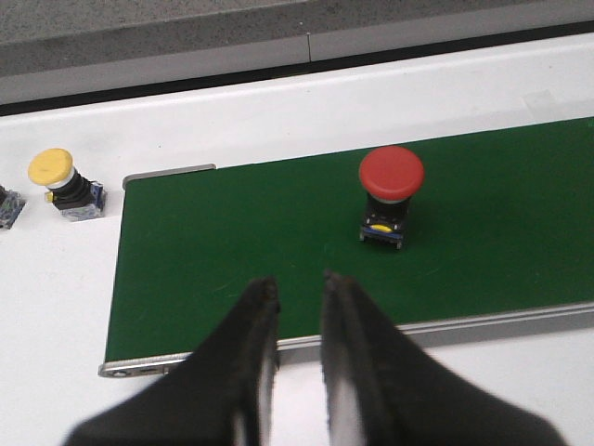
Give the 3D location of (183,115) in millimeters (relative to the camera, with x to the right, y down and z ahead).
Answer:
(-127, -96, 505)

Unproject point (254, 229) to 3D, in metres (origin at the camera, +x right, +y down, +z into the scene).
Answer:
(-0.033, 0.021, 0.347)

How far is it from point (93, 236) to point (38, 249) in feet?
0.17

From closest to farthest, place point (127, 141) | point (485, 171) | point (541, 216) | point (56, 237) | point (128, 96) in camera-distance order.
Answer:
point (541, 216) < point (485, 171) < point (56, 237) < point (127, 141) < point (128, 96)

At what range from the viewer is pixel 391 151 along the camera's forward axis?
28.1cm

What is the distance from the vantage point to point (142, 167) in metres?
0.47

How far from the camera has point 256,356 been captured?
0.266ft

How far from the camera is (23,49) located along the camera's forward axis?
0.45m

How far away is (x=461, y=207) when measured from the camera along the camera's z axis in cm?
33.7

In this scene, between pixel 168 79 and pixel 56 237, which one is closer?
pixel 56 237

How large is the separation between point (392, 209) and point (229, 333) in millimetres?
216

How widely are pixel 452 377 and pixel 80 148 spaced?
504 millimetres

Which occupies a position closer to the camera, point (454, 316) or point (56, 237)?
point (454, 316)

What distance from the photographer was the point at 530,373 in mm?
338

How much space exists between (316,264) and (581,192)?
200 millimetres

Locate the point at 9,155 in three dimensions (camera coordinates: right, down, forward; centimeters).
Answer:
(-31.3, -5.1, 49.9)

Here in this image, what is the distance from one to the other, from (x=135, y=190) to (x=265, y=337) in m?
0.31

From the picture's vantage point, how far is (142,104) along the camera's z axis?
1.703 ft

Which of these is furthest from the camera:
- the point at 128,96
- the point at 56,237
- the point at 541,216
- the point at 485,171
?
the point at 128,96

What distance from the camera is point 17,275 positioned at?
421 mm

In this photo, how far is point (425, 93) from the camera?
1.599 feet

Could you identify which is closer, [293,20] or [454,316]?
[454,316]

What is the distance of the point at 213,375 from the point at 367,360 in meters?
0.02
